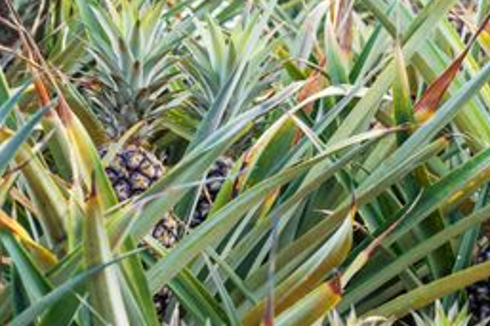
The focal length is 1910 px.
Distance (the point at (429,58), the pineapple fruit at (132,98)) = 0.38 m
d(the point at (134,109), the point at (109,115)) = 0.04 m
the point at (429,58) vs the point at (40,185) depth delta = 0.36 m
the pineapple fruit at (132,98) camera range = 2.20 m
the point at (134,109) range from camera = 2.21 m
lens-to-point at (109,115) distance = 2.23 m
